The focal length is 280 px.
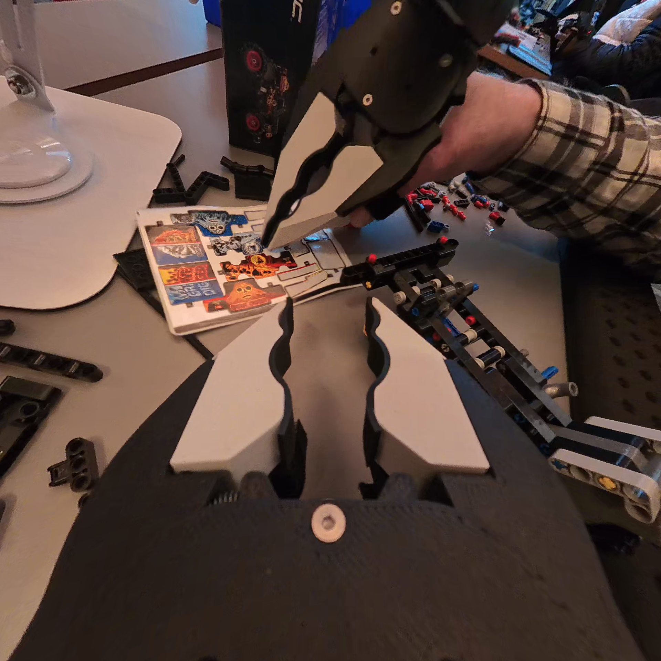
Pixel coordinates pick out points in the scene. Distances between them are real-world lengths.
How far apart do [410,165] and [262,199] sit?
0.140m

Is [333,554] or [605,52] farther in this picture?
[605,52]

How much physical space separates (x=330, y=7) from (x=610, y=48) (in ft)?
5.520

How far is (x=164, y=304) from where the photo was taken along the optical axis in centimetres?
17.2

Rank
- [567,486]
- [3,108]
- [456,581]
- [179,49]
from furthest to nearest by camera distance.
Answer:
[179,49]
[3,108]
[567,486]
[456,581]

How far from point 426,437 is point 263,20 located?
0.977 ft

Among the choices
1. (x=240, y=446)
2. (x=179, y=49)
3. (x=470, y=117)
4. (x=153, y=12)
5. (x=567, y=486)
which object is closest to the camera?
(x=240, y=446)

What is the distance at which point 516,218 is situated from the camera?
35.0cm

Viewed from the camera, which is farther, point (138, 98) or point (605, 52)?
point (605, 52)

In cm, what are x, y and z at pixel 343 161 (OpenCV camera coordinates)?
(0.8, -10.6, 17.4)

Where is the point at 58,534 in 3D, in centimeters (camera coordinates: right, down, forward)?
(-11.2, 8.4, 11.4)

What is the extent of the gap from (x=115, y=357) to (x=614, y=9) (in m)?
2.559

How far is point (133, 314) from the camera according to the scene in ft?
0.553

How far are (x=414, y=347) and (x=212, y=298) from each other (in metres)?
0.142

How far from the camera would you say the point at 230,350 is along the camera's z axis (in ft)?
0.317

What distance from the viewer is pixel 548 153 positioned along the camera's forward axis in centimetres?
20.8

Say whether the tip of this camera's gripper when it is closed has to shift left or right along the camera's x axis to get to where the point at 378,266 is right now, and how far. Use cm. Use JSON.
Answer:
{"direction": "right", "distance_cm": 2.9}

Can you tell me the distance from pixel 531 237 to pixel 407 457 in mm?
380

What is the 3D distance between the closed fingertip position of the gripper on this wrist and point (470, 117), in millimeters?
160

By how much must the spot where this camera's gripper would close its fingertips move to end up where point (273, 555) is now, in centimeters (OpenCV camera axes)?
(-0.9, 5.2, -10.6)

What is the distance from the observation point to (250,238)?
8.76 inches

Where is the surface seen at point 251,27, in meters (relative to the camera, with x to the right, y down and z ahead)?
(-0.059, -0.227, 0.208)

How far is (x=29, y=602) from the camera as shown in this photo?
10.4cm

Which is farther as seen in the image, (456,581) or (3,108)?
(3,108)

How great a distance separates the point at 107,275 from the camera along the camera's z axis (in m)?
0.173

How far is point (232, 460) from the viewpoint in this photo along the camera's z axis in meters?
0.063

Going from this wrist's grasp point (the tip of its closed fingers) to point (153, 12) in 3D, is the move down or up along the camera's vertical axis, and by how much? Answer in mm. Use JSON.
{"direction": "up", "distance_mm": 428}
